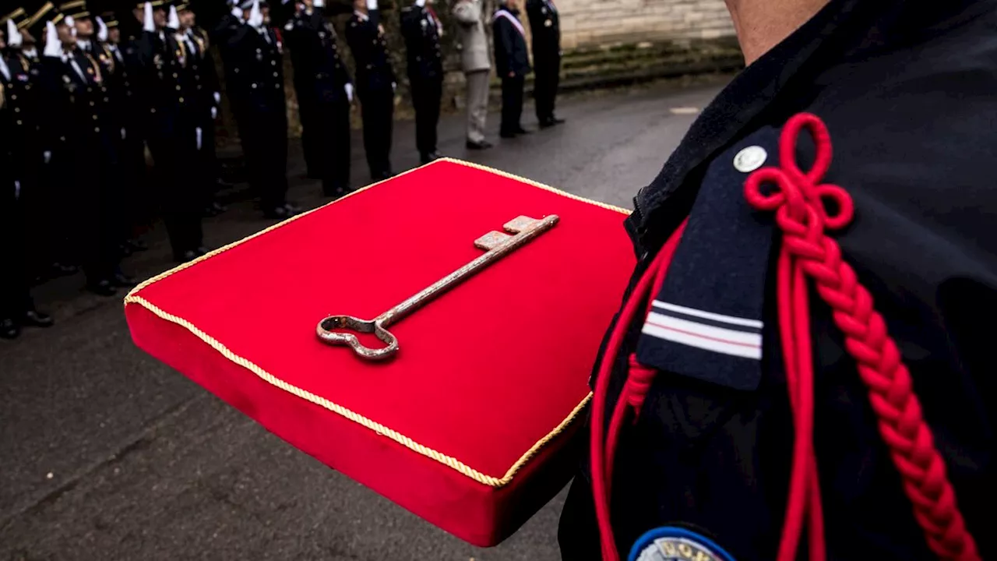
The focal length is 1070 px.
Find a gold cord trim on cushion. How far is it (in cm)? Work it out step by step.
Position in the image: (340, 409)
Edge pixels: (132, 290), (583, 405)
Apparent size = √((583 - 132)² + (405 - 290)²) = 465 px
Real size ≈ 36.9 cm
Distance from the camera = focal length · real size / apparent size = 1070 · 36.9 / 465 = 84.9 cm
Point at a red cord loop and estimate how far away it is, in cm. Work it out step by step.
Position in the image: (861, 344)
Edge pixels: (787, 123), (942, 557)
Apparent size = √((942 - 787)² + (557 - 123)²) = 461 px
Real size ≈ 27.4 cm
Distance from the camera = focal length · real size / apparent size = 1070 · 27.4 / 461 = 63.6 cm
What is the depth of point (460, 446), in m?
0.83
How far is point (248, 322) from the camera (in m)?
0.98
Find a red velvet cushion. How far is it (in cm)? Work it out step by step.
Position in the image: (449, 357)
Edge pixels: (125, 312), (592, 352)
Apparent size = √((592 - 125)² + (352 - 312)²) = 469 px
Real size ≈ 42.8 cm
Distance from the camera = focal length · real size / apparent size = 1070 · 42.8 / 469 = 97.6 cm
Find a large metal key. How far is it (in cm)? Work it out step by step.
Position in the image: (427, 294)
Edge pixels: (327, 343), (556, 215)
Apparent size = √((556 - 327)² + (343 - 215)²) = 262 px
Real size ≈ 25.2 cm
Distance from the camera = focal length · real size / apparent size = 1070 · 25.2 / 262 = 102.9 cm
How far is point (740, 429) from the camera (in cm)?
64.9
